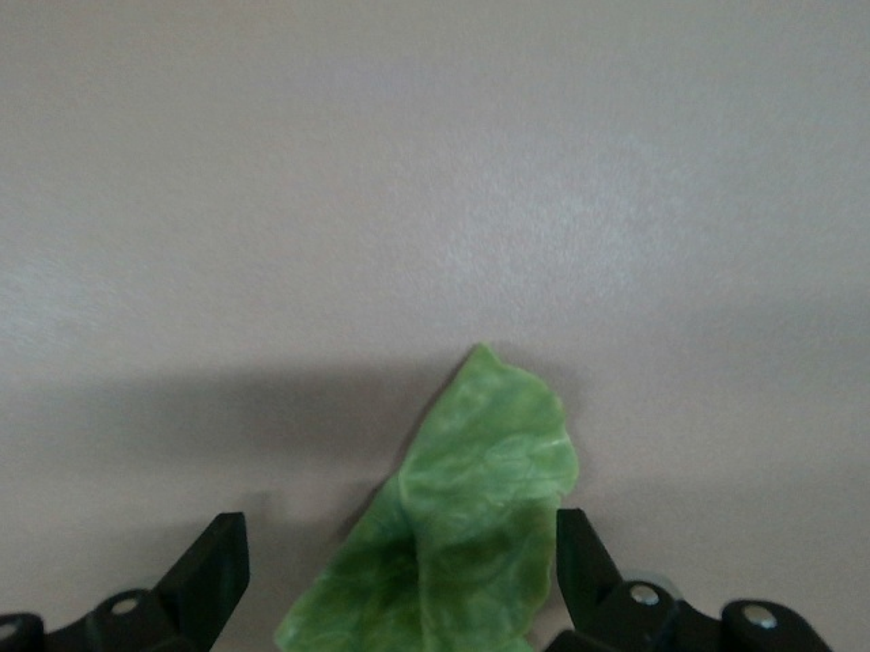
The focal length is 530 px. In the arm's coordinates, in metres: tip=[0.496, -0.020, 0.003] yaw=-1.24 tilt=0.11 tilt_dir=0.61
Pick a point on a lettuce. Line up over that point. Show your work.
Lettuce: at (454, 530)
Where the gripper would land: (403, 519)
Error right in the picture ≈ 0.016 m
Error up in the picture ≈ 0.000 m
Picture right, in the arm's axes = (cos(yaw), sin(yaw)) = (cos(-1.24), sin(-1.24)) = (0.325, -0.946)
Picture up, in the arm's axes = (-sin(yaw), cos(yaw)) = (0.946, 0.325)
Move = error right * picture right + error up * picture up = 0.016 * (0.325, -0.946) + 0.000 * (0.946, 0.325) = (0.005, -0.015) m
Goal = tip + move = (0.496, -0.020) + (0.005, -0.015) = (0.501, -0.035) m
Length of the move = sqrt(0.005^2 + (-0.015)^2) = 0.016 m
Lined up before the move (within 0.02 m)? 0.016 < 0.02, so yes
